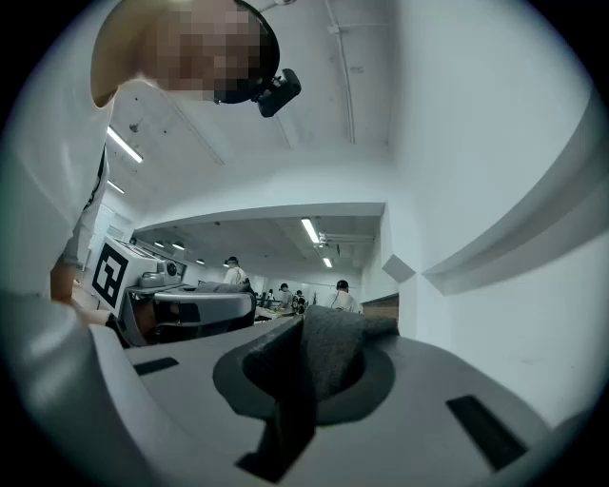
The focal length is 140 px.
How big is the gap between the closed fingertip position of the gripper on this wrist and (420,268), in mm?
1086

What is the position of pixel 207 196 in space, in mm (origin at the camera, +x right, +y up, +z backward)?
(-1857, 945, -2413)

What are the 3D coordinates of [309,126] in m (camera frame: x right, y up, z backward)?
(0.085, 1.766, -1.778)

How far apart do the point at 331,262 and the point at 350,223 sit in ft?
8.779

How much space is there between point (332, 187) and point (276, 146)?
4.970ft

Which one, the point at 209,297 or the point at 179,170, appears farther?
the point at 179,170

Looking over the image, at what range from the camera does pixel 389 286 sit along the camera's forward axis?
1739 mm

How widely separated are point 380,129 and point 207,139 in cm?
292.5

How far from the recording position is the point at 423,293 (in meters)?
0.762

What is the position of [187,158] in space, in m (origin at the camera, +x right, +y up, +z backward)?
(-2.632, 1.973, -2.449)

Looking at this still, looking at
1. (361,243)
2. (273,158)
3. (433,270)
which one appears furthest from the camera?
(361,243)

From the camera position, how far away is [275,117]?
64.30 inches

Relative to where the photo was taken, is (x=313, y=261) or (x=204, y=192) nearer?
(x=204, y=192)

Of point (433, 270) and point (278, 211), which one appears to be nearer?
point (433, 270)

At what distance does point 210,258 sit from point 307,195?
6685mm

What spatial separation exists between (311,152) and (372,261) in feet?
9.542

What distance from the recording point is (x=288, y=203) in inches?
64.18

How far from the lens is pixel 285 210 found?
5.639 ft

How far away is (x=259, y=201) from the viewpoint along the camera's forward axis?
182.7cm

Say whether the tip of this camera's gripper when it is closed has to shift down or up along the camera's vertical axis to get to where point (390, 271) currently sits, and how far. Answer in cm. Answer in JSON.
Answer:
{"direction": "down", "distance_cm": 18.7}

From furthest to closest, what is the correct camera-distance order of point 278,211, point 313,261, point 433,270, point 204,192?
point 313,261, point 204,192, point 278,211, point 433,270

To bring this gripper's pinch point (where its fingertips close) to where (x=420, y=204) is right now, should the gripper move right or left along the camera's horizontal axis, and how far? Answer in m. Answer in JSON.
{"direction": "right", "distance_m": 0.836}

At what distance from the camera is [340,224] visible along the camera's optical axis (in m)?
3.742

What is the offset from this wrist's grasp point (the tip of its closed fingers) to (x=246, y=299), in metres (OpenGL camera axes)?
(-0.052, -0.003, -0.032)

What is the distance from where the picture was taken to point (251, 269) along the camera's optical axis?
6.322 m

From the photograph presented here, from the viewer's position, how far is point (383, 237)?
1.300 meters

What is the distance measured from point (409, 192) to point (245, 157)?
287.2 centimetres
